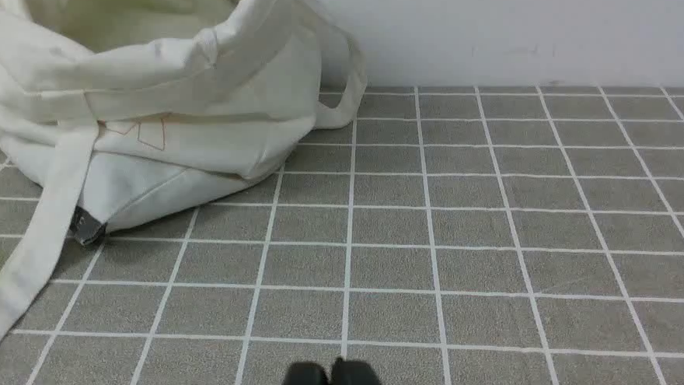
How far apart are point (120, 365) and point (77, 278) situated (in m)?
0.072

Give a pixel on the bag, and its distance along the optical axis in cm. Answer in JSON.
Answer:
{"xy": [144, 149], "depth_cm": 39.6}

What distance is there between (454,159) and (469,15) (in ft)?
0.437

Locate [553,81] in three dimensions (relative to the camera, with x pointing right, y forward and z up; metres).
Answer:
(0.173, 0.600, 0.091)

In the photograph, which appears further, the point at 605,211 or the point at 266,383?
the point at 605,211

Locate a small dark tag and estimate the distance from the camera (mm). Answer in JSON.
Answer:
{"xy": [88, 227], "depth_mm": 376}

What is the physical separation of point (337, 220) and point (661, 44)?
0.320m

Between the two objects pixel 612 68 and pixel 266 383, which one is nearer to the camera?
pixel 266 383

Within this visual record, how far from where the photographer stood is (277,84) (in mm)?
429

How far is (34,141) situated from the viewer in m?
0.414

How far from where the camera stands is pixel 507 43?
0.580 m

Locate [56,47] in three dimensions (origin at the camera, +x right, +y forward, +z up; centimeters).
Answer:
(-15.1, 36.7, 7.6)

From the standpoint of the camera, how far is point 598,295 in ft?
1.282

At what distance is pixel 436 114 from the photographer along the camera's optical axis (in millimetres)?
553

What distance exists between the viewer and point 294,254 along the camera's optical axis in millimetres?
407

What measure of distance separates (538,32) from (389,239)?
0.250 metres

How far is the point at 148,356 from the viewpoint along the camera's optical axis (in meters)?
0.336

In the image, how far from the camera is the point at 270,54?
1.365ft
